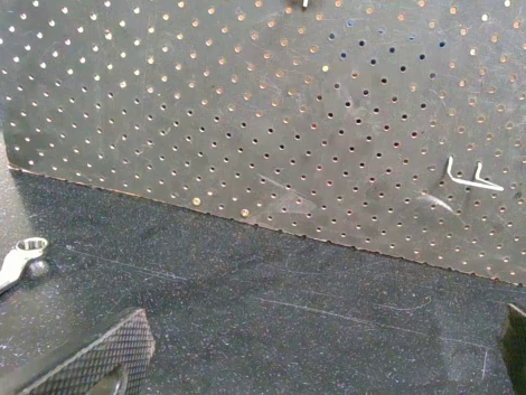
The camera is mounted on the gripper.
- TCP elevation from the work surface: 15 centimeters
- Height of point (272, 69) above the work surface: 16 centimeters
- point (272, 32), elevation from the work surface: 19 centimeters
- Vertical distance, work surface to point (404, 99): 16 centimeters
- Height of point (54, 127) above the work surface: 6 centimeters
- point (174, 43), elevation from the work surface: 16 centimeters
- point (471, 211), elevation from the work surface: 7 centimeters
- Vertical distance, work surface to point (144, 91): 11 centimeters
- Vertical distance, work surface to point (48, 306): 0 centimeters
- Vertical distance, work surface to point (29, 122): 6 centimeters
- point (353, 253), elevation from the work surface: 0 centimeters
